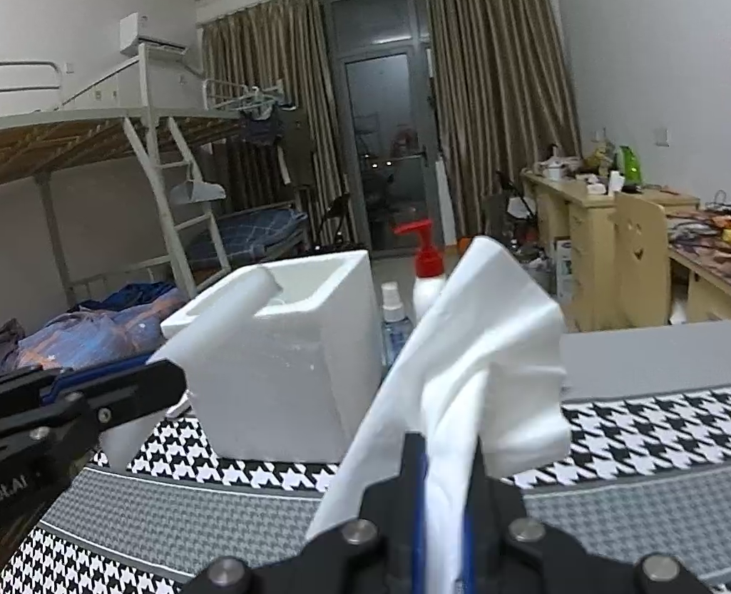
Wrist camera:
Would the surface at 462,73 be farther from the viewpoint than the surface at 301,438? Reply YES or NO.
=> YES
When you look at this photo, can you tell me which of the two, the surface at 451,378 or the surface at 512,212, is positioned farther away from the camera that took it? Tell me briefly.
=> The surface at 512,212, it's more distant.
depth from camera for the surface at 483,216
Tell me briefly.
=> I'd estimate 12.1ft.
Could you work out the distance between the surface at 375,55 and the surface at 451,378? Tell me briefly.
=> Approximately 13.7ft.
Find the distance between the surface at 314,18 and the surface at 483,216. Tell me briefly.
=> Roughly 8.0ft.
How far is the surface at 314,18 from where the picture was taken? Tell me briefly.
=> About 11.3ft.
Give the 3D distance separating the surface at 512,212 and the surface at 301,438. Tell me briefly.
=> roughly 9.8ft
